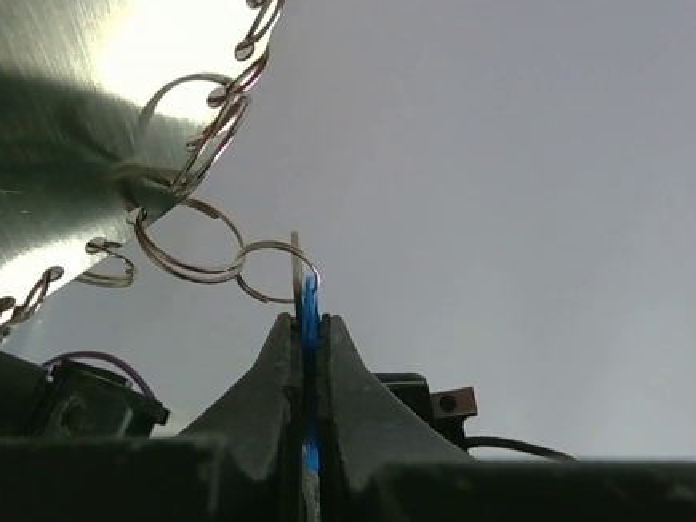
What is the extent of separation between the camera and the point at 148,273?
0.765 m

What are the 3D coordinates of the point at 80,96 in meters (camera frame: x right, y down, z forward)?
(-0.052, -0.032, 0.118)

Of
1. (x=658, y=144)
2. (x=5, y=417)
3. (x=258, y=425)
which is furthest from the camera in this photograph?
(x=658, y=144)

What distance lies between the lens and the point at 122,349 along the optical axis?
796 millimetres

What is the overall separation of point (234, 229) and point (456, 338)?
31.4 centimetres

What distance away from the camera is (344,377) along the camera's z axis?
0.106 meters

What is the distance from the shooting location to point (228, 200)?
738 mm

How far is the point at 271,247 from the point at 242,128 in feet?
0.478

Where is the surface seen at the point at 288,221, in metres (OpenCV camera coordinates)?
(-0.072, -0.048, 0.754)

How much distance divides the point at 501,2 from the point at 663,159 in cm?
26.9

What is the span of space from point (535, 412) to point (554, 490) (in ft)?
2.868

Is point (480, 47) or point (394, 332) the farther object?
point (394, 332)

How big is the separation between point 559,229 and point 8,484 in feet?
2.604

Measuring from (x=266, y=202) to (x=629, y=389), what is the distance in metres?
0.541

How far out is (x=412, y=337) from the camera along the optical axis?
80.9cm

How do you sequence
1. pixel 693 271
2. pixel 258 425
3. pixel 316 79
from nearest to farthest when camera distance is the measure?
pixel 258 425 < pixel 316 79 < pixel 693 271

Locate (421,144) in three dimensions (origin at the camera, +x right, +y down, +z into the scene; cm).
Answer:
(8.5, -13.6, 73.7)

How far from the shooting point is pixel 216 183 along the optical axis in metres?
0.727

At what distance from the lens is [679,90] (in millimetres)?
736

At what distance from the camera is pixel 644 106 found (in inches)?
29.12

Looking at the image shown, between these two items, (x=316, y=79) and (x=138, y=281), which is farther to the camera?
(x=138, y=281)

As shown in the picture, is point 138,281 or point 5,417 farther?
point 138,281

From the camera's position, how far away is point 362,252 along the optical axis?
0.770m
